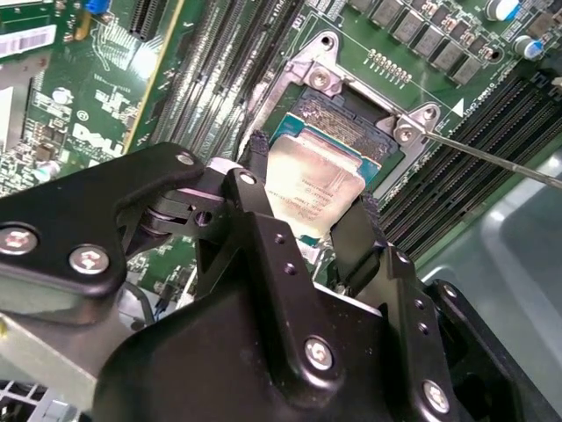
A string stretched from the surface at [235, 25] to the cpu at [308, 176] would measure 6.7 cm.
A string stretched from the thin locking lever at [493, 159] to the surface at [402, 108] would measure 5.0 cm.
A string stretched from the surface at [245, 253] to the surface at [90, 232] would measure 3.4 cm.
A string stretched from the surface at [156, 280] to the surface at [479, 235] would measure 19.7 cm.
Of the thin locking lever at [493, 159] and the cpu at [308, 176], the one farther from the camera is the cpu.
